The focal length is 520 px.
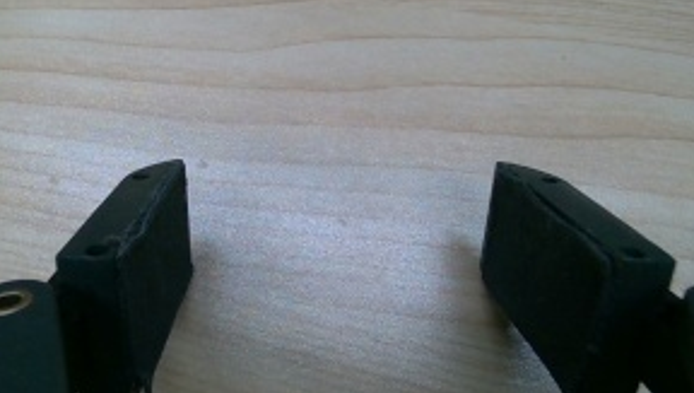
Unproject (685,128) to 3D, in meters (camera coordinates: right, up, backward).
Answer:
(0.081, 0.016, -0.133)

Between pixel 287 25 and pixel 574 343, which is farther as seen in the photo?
pixel 287 25

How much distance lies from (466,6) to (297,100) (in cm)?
5.7

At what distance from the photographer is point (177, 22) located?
0.134 metres

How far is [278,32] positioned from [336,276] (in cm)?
6.8

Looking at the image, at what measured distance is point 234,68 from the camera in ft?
0.423

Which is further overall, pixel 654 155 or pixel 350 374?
pixel 654 155

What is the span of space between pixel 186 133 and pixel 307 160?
0.095 feet

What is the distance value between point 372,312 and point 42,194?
0.246ft

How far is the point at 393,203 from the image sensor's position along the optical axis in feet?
0.380

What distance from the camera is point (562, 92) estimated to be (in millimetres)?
135

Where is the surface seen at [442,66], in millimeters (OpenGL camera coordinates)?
(24, 33, -135)

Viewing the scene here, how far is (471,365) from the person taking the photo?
0.102 metres

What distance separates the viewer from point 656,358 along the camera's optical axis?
70 millimetres

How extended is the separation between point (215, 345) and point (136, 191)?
0.037 metres

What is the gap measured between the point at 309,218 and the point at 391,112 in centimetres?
3.5

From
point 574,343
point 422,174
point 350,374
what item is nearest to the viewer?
point 574,343

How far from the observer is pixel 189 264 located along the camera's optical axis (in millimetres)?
98

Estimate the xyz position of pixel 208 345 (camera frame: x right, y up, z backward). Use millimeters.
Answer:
(-26, -28, -98)

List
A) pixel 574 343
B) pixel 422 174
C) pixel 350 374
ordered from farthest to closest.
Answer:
pixel 422 174 → pixel 350 374 → pixel 574 343

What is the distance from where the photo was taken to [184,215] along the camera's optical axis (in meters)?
0.089

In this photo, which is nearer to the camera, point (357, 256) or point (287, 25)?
point (357, 256)

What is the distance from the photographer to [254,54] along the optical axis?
131 mm
